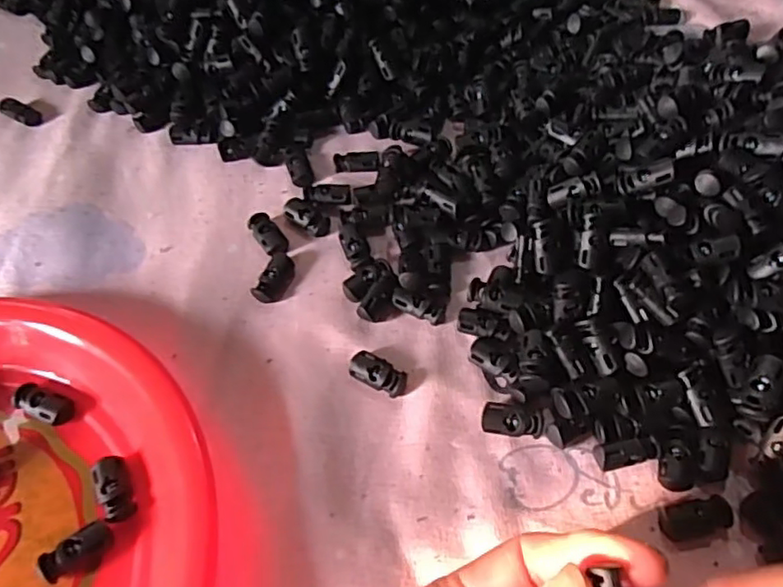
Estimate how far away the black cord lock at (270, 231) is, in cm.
34.2
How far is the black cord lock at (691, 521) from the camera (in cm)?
25.3
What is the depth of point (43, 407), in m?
0.283
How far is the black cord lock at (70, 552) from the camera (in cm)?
24.7
